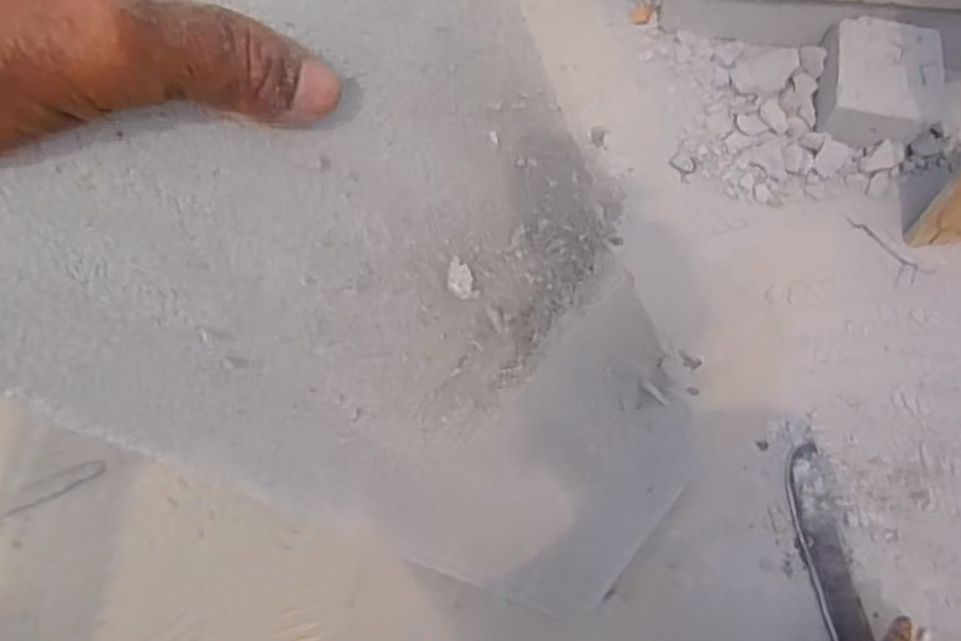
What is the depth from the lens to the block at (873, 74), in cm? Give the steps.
Edge pixels: (867, 16), (867, 148)
True size across the line of sight ≈ 15.5 cm
Size in the image = 148 - 16 = 132 px
Focal length ≈ 720 px
Distance from the camera = focal length · true size / size in the image = 720 · 15.5 / 132 = 84.5 cm
